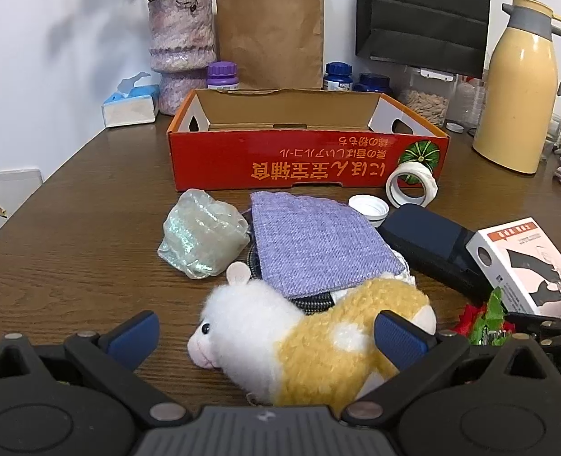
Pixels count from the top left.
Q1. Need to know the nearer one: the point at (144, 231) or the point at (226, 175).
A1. the point at (144, 231)

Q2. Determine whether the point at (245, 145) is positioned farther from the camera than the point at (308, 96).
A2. no

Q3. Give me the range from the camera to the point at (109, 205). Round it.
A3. ~0.34 m

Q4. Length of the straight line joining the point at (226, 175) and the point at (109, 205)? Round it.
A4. ~0.14 m

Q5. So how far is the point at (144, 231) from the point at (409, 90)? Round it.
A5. ~0.57 m

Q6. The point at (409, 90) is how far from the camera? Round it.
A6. ~0.60 m

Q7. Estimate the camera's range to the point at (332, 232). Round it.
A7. ~0.26 m

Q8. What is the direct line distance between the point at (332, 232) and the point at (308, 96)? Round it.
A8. ~0.35 m

